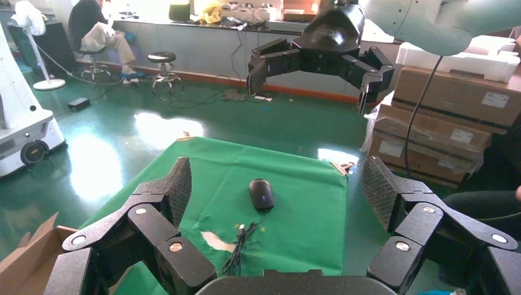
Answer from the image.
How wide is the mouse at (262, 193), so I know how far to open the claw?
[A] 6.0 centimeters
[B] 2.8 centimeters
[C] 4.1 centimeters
A

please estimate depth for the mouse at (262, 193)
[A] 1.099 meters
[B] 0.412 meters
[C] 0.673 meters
C

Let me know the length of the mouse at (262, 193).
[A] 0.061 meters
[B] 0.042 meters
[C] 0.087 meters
C

